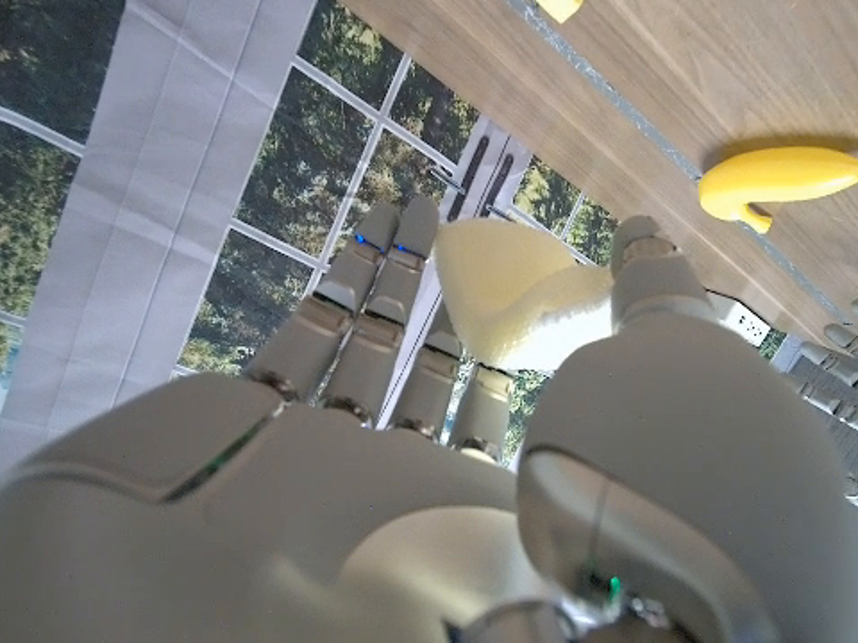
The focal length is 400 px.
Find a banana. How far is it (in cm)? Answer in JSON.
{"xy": [778, 175], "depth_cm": 28.1}
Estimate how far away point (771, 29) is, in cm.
21.1
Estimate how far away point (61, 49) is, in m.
0.406
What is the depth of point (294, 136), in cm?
49.9
